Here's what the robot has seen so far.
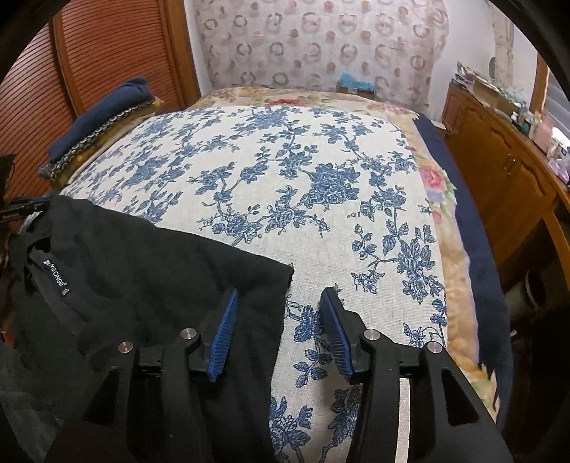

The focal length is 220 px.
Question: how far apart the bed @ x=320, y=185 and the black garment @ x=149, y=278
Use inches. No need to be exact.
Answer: 6 inches

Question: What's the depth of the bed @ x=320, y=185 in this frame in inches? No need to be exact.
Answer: 7 inches

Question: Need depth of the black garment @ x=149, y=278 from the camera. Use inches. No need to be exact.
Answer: 5 inches

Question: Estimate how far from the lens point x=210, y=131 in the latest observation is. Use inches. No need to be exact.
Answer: 11 inches

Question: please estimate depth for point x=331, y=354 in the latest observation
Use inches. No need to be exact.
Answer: 4 inches

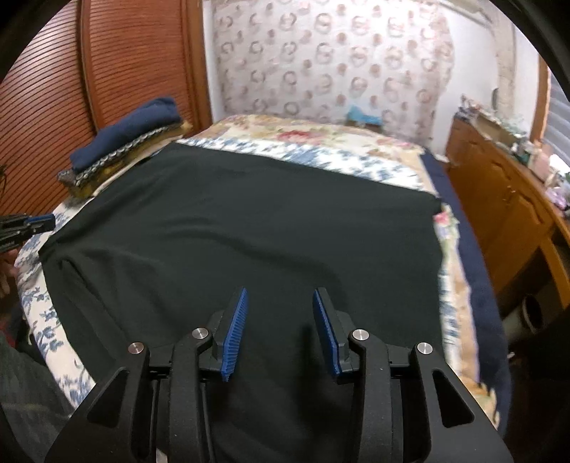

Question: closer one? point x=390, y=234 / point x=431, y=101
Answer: point x=390, y=234

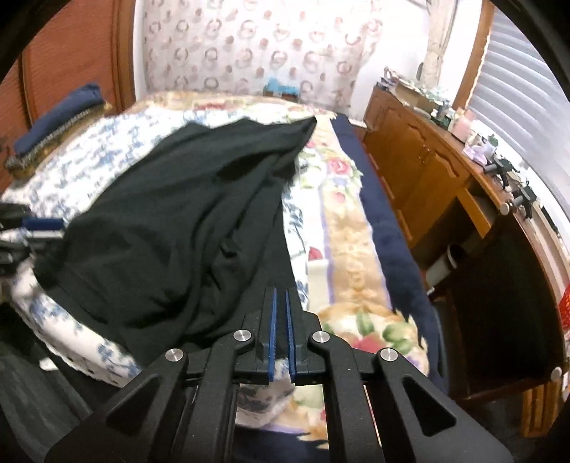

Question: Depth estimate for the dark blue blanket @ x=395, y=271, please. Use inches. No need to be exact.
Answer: 21 inches

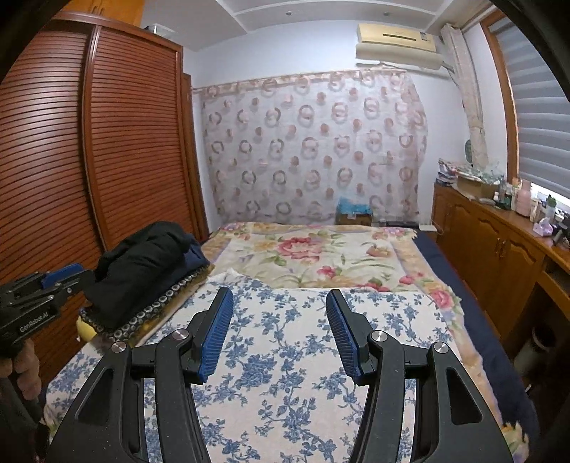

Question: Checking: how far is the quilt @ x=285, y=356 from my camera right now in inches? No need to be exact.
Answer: 12 inches

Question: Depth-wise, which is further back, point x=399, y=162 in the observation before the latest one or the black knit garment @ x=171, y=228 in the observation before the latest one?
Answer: point x=399, y=162 in the observation before the latest one

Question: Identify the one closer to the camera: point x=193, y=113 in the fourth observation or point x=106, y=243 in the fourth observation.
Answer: point x=106, y=243 in the fourth observation

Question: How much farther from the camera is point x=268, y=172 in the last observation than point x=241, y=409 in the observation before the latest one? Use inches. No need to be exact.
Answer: 76 inches

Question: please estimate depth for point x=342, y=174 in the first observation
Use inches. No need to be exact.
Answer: 8 inches

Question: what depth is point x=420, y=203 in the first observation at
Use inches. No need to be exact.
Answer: 7 inches

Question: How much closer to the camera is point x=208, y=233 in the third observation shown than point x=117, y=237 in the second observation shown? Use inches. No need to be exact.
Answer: 2 inches

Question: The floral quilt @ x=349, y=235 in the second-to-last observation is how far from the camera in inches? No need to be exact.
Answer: 23 inches

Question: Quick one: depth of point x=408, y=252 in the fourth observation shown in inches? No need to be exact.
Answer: 42 inches

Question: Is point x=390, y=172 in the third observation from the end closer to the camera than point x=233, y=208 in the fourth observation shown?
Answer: yes

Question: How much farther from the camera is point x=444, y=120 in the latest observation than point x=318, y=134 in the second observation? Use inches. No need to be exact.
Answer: 12 inches

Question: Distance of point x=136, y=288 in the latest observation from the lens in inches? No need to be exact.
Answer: 13 inches

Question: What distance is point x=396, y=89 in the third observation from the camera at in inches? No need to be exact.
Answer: 51 inches

